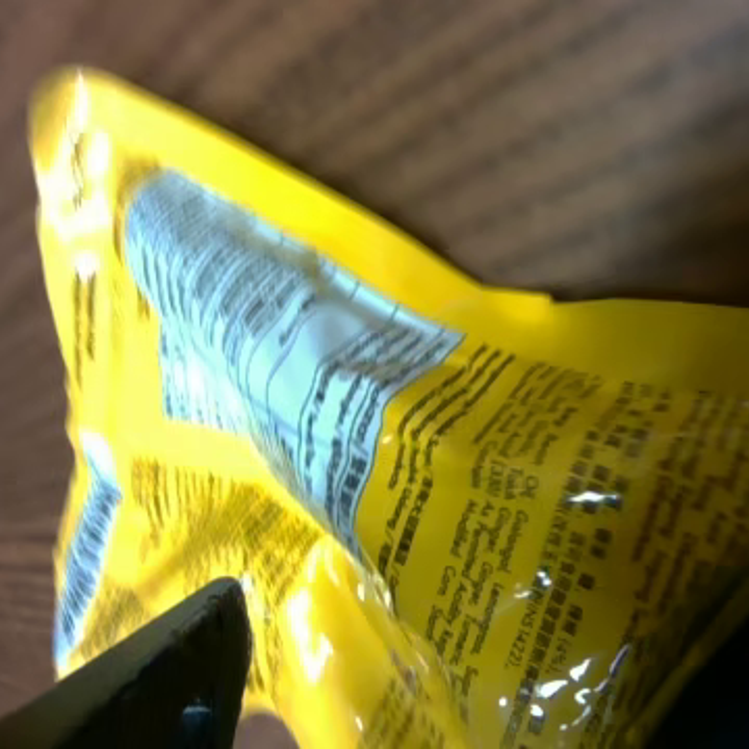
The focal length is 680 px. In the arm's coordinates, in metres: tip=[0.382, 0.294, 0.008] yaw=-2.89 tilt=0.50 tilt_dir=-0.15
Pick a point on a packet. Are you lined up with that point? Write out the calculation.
Packet: at (508, 481)
Going straight down, the gripper lands at: (475, 619)
Error right in the image: about 0.007 m
Error up in the image: about 0.025 m
Image right, in the arm's axes = (cos(yaw), sin(yaw)) = (cos(-2.89), sin(-2.89)) = (-0.969, -0.249)
Image up, in the arm's axes = (-sin(yaw), cos(yaw)) = (0.249, -0.969)
Move = error right * image right + error up * image up = 0.007 * (-0.969, -0.249) + 0.025 * (0.249, -0.969) = (-0.001, -0.026) m
New position = tip + move = (0.382, 0.294) + (-0.001, -0.026) = (0.381, 0.268) m
Length of the move = sqrt((-0.001)^2 + (-0.026)^2) = 0.026 m
Lined up (within 0.02 m)? 0.026 >= 0.02, so no
